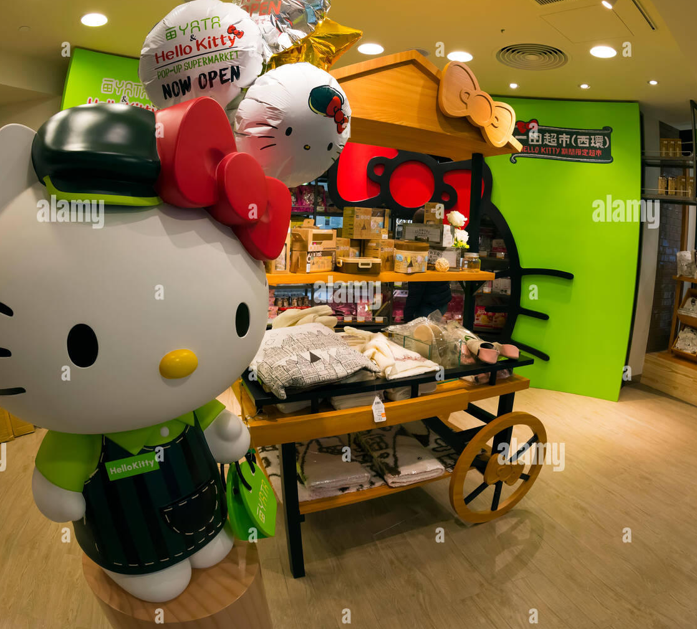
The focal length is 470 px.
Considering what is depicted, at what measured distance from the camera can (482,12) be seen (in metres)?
2.76

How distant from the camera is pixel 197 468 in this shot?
44.1 inches

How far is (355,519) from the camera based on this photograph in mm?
2527

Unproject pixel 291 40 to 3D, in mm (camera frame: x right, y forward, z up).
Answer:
(-173, 1451, 835)

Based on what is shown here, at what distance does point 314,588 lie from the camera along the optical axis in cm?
203

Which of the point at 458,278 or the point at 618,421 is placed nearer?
the point at 458,278

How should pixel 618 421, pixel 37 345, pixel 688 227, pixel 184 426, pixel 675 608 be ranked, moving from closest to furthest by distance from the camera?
pixel 37 345 → pixel 184 426 → pixel 675 608 → pixel 618 421 → pixel 688 227

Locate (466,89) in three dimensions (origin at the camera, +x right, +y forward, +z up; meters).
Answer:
(0.55, 2.21, 1.04)

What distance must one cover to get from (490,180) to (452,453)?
9.95 ft

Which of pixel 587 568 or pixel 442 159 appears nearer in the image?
pixel 587 568

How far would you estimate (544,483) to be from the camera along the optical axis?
117 inches

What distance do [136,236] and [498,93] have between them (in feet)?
14.8

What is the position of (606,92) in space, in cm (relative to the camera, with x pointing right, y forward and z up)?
(225, 416, 194)

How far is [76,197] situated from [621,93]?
470 cm

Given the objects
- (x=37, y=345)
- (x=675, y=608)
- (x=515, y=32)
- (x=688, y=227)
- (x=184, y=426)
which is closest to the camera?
(x=37, y=345)

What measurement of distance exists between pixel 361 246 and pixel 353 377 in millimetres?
699

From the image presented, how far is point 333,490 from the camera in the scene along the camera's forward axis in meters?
2.11

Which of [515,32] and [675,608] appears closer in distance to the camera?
[675,608]

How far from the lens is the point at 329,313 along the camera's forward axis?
2.40 m

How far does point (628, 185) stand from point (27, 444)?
17.4ft

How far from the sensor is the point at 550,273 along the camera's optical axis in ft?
15.3

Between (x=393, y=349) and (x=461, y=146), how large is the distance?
108 cm

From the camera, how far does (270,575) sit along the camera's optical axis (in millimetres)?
2095
